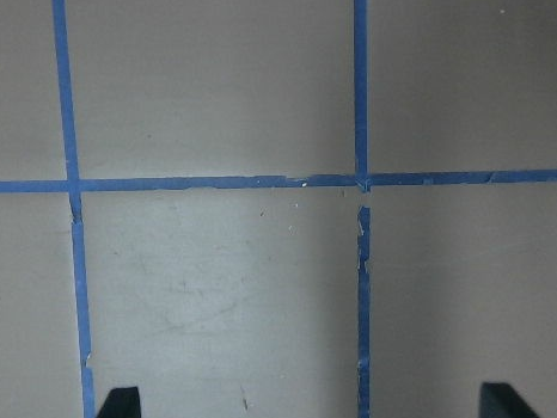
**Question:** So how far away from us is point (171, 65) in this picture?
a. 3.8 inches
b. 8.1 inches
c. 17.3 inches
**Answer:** c

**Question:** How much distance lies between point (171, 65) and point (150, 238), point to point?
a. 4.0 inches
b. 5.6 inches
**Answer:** b

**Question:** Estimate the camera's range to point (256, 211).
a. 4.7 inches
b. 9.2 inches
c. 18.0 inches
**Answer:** c

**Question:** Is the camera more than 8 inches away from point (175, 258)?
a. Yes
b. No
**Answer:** a

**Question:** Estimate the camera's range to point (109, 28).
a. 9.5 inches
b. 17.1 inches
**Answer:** b

